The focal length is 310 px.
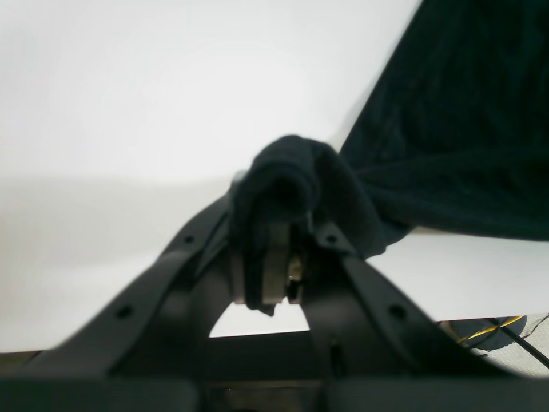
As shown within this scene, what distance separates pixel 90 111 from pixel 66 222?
3.23 inches

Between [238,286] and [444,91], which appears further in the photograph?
[444,91]

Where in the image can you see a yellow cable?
(493, 328)

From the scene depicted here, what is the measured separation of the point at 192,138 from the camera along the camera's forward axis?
197 millimetres

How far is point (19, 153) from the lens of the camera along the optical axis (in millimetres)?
216

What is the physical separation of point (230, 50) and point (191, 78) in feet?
0.10

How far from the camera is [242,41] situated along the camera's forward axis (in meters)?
0.18

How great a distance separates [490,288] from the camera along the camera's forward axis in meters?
0.19

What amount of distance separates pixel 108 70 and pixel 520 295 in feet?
0.96

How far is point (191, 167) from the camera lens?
0.20m

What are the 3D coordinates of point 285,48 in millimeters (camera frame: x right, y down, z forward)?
(6, -91, 180)

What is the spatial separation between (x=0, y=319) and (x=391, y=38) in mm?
353

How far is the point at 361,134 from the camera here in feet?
0.61

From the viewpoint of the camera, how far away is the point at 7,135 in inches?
8.44

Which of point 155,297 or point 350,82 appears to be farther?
point 350,82

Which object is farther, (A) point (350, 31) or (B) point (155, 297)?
(A) point (350, 31)

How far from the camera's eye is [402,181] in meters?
0.19

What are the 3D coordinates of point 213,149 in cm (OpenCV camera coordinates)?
(-3.9, -3.6, 19.7)
